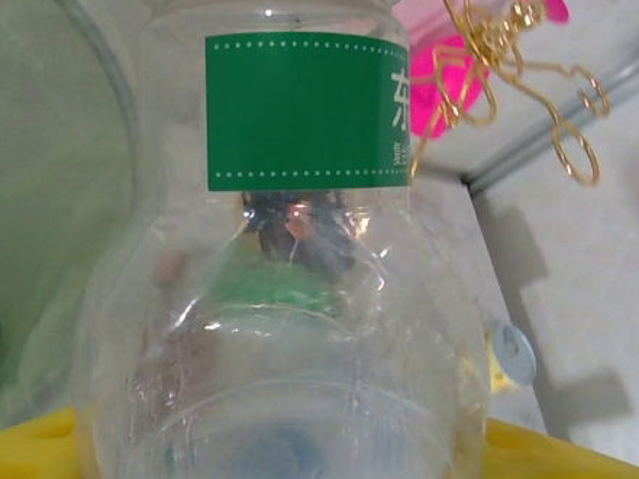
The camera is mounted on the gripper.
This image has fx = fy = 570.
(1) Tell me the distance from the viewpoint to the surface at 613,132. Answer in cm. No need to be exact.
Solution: Its depth is about 78 cm.
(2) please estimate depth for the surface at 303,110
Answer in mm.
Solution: I'd say 78 mm.
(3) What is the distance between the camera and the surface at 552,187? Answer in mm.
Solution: About 845 mm.
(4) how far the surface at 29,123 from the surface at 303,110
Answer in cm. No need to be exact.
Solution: 22 cm
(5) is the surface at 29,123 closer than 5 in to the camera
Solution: no
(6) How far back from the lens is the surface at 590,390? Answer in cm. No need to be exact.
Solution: That's 77 cm.
